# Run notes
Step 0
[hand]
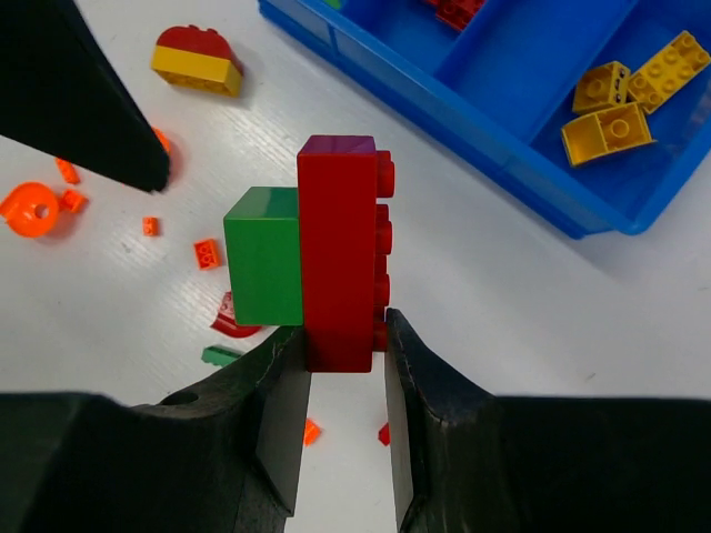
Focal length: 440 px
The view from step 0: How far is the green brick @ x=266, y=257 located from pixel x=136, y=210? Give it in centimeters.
Around 32.1 centimetres.
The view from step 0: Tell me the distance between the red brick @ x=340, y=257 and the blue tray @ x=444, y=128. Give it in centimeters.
Best guess: 26.4 centimetres.
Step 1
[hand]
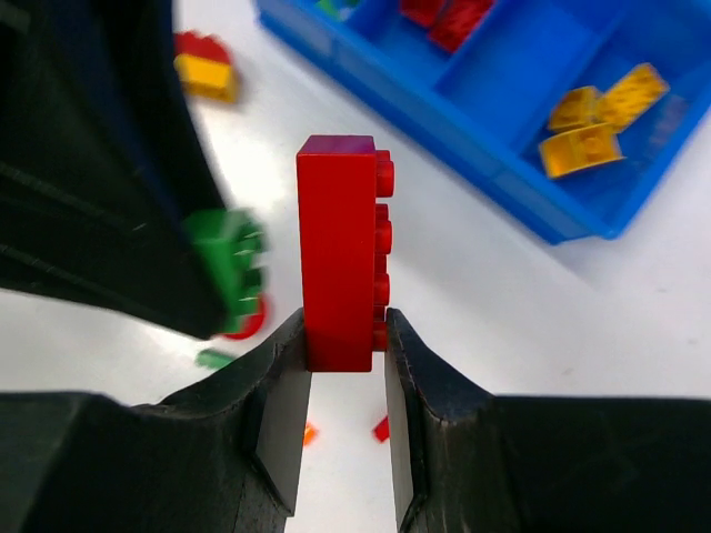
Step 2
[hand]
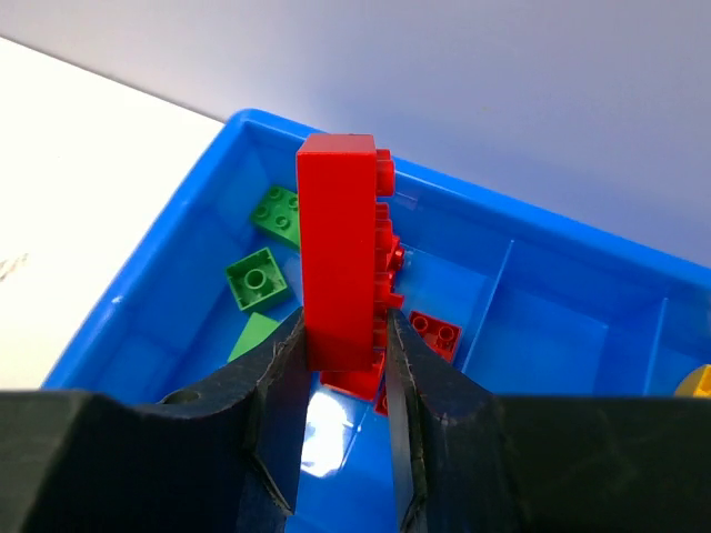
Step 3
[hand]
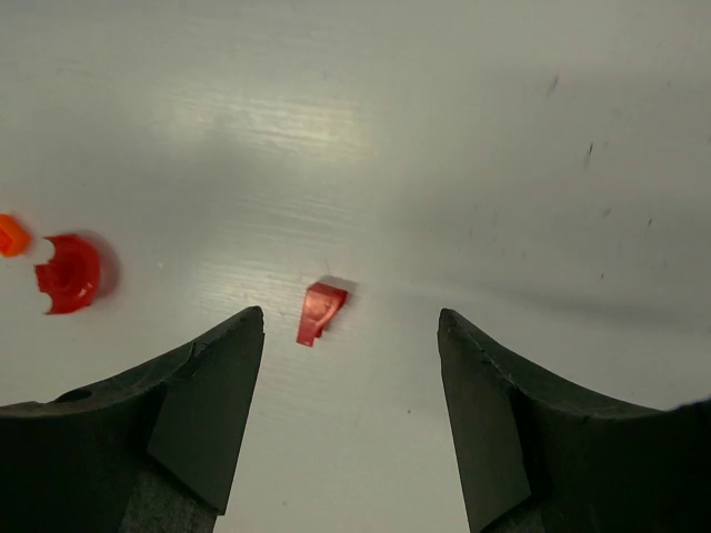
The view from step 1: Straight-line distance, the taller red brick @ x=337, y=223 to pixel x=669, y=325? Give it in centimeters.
They're about 40.7 centimetres apart.
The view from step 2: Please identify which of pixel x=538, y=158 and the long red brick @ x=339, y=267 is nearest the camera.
It's the long red brick @ x=339, y=267.
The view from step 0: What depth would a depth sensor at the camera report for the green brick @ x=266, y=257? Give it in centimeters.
About 11.2 centimetres.
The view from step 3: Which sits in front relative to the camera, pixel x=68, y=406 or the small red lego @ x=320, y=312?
Pixel x=68, y=406 is nearer.
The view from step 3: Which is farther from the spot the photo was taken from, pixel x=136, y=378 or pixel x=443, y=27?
Pixel x=443, y=27.
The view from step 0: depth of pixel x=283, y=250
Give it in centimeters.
Maybe 11.1 centimetres.
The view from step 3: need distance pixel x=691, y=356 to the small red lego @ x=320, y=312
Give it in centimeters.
18.6 centimetres
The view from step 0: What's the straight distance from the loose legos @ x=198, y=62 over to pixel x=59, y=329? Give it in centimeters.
Approximately 25.9 centimetres.
